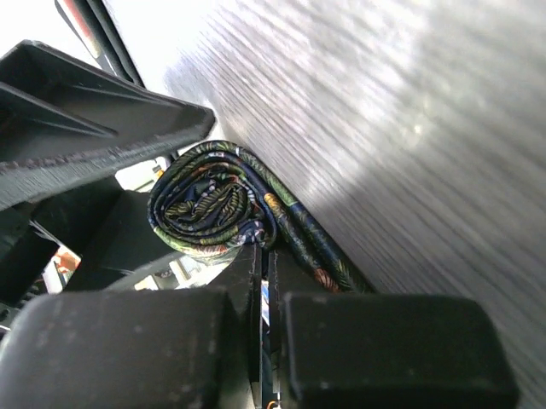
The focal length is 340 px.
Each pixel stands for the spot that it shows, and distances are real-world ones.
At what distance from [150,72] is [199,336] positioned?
0.245m

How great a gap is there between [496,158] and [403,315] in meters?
0.023

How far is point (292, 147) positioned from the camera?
9.3cm

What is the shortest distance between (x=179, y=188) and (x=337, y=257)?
0.075 metres

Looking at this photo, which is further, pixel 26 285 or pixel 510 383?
pixel 26 285

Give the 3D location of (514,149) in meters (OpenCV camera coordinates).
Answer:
(0.027, -0.006, 0.038)

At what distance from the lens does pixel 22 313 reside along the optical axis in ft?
0.111

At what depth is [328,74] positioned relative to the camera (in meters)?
0.060

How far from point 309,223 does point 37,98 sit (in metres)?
0.114

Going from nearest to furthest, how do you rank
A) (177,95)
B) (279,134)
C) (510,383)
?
(510,383) → (279,134) → (177,95)

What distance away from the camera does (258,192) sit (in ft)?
0.406

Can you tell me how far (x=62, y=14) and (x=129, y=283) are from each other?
583 millimetres

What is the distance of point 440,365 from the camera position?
0.100ft

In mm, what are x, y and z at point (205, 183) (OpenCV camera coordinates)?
(-29, -9, 139)

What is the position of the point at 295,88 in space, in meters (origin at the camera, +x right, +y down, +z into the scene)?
(0.005, -0.025, 0.073)

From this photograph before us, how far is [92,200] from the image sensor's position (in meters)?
0.189

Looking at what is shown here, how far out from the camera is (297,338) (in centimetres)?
3.4

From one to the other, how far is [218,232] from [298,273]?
0.043 m

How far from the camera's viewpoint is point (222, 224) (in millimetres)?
130

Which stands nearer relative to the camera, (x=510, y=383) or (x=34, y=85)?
(x=510, y=383)

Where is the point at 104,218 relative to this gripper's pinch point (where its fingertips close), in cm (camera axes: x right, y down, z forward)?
(-10.0, -0.9, 5.2)

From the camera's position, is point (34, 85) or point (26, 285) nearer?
point (34, 85)

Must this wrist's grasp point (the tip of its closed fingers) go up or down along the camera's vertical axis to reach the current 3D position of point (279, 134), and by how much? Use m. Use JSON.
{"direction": "up", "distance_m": 0.038}

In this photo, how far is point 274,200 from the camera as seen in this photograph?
0.118m

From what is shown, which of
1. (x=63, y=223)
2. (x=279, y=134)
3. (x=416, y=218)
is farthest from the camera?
(x=63, y=223)

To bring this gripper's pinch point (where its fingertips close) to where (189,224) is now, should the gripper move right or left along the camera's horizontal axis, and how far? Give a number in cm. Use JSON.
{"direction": "left", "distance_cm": 3.1}

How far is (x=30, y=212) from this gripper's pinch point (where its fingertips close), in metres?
0.112
